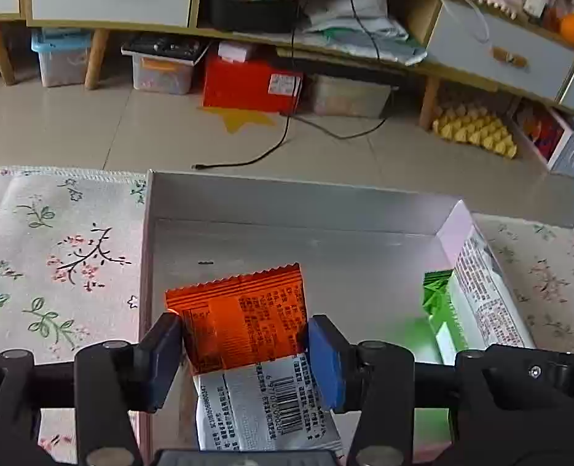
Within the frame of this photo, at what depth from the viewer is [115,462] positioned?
0.058 meters

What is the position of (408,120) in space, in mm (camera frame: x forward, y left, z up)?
(1140, -319, 290)

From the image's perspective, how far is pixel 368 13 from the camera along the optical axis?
0.892 m

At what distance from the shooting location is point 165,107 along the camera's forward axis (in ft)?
3.106

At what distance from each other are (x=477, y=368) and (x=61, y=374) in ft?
0.298

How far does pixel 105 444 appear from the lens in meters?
0.062

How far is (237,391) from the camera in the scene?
0.133m

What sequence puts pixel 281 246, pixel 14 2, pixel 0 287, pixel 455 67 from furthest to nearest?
pixel 455 67, pixel 14 2, pixel 281 246, pixel 0 287

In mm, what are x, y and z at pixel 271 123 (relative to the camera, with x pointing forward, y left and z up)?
(984, 33, 240)

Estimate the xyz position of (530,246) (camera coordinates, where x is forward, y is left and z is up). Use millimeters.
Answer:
(393, -233, -14)

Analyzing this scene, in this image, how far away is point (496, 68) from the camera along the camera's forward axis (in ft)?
3.181

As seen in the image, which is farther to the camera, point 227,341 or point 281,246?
point 281,246

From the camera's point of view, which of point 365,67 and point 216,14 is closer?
point 216,14

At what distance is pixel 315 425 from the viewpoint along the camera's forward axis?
13.3 centimetres

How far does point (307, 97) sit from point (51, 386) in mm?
1029

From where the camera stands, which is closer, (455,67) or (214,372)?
(214,372)

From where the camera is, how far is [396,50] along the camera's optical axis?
2.938 ft

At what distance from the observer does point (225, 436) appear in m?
0.130

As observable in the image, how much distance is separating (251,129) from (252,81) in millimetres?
106

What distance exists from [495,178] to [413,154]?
23.4 centimetres

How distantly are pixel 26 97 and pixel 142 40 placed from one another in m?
0.300

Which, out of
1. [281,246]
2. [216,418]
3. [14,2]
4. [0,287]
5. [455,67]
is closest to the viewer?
[216,418]

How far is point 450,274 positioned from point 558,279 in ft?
0.547
